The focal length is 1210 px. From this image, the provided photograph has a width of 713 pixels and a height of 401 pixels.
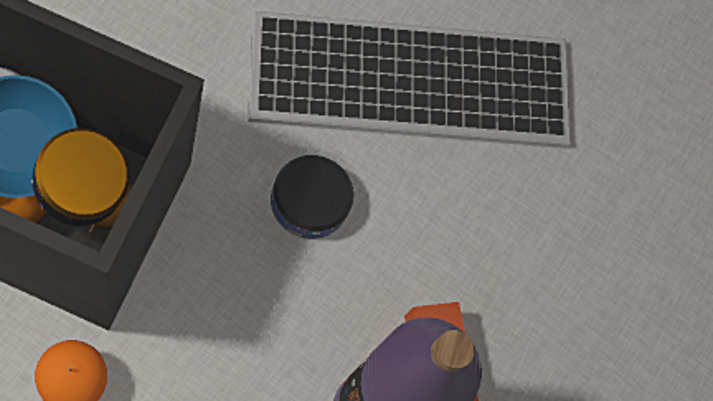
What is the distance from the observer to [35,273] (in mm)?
1110

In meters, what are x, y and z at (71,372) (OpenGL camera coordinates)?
(-0.269, -0.163, -1.126)

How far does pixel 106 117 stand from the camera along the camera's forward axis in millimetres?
1217

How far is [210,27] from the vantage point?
1.34 metres

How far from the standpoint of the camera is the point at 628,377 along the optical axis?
4.262 ft

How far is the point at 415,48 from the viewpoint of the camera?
4.465ft

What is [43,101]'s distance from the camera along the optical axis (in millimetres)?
1111

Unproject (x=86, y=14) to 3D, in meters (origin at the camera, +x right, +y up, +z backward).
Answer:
(-0.298, 0.207, -1.319)

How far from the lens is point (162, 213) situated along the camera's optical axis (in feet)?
4.01

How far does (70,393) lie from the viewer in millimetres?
1125

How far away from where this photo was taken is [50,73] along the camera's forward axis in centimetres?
116.8
